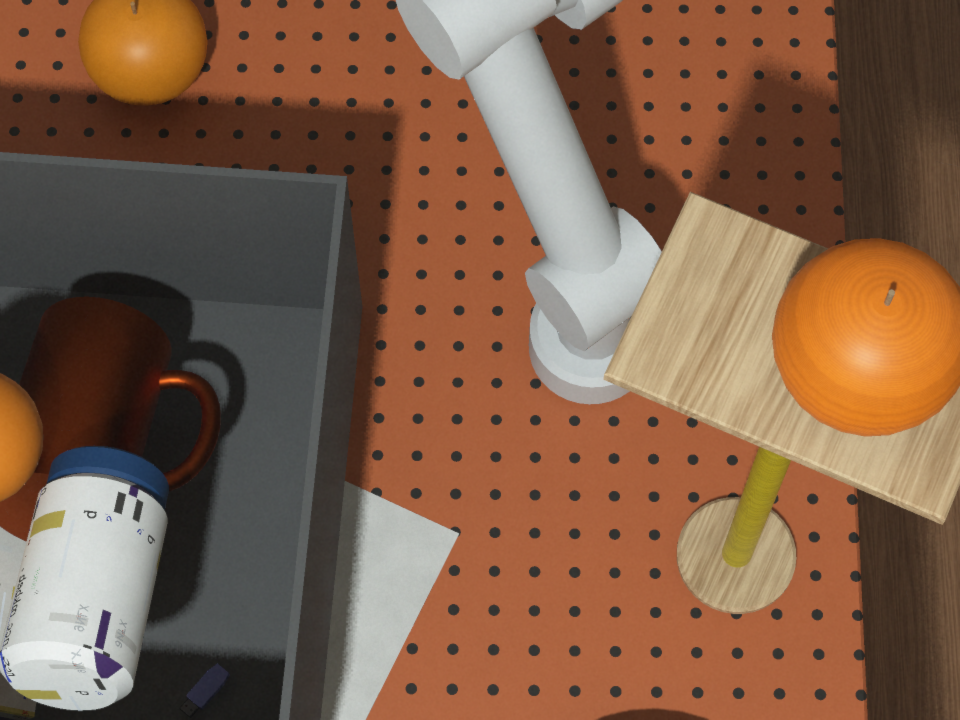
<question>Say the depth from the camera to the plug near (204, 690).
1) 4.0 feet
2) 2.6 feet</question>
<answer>1)</answer>
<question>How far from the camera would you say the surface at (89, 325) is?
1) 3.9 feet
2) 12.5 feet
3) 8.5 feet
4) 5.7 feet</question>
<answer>1)</answer>
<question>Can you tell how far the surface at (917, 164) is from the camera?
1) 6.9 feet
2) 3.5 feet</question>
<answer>1)</answer>
